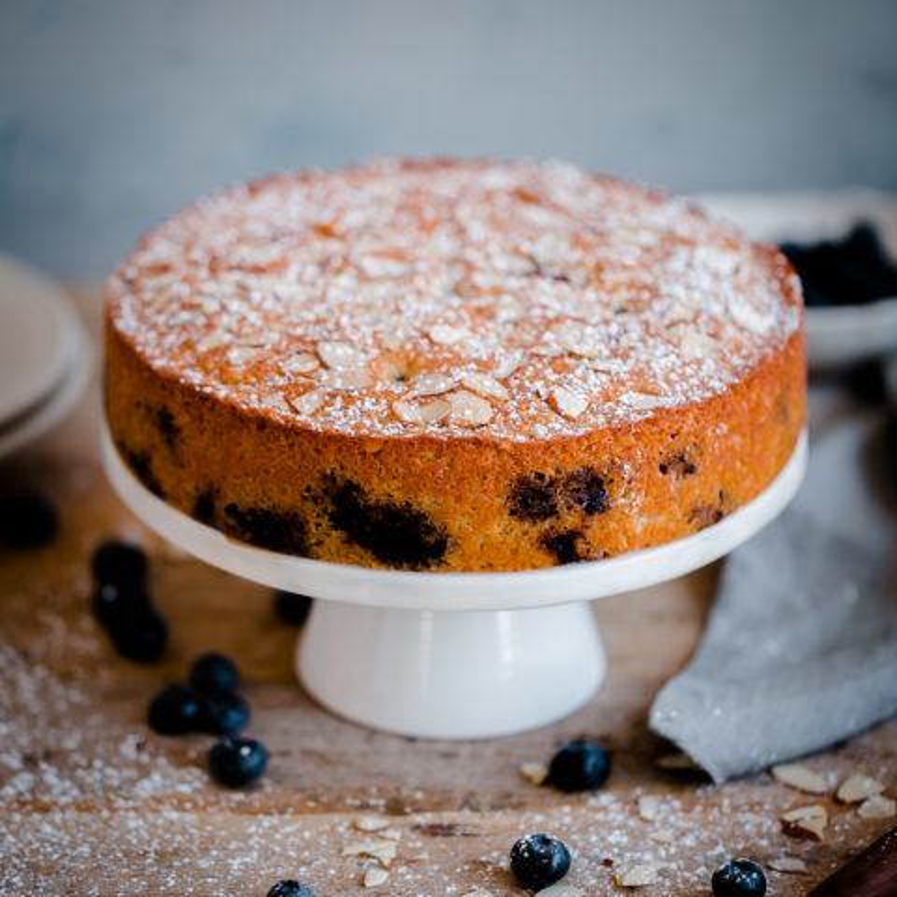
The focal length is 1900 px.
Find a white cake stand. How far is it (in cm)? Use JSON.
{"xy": [451, 623], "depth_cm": 54.6}
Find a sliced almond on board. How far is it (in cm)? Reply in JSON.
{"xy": [800, 778], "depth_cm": 53.3}
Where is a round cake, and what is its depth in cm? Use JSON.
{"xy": [453, 367], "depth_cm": 48.8}
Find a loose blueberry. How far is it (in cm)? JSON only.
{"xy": [539, 862], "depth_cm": 49.0}
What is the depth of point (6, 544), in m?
0.651
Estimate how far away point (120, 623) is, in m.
0.590
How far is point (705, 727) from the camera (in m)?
0.534
